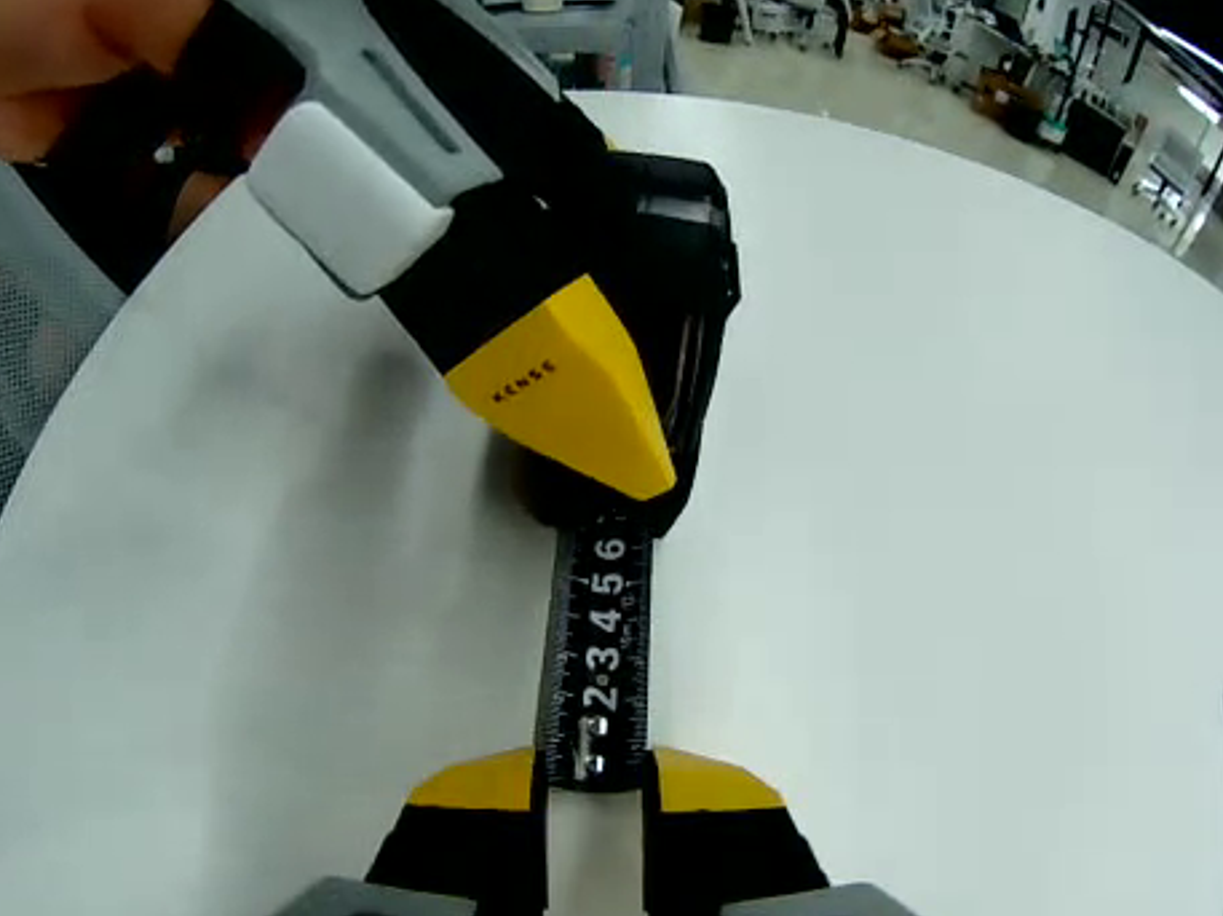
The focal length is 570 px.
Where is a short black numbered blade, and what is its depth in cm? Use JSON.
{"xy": [590, 740], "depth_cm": 11.3}
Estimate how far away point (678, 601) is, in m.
0.150
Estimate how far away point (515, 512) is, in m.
0.163
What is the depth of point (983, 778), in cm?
12.0
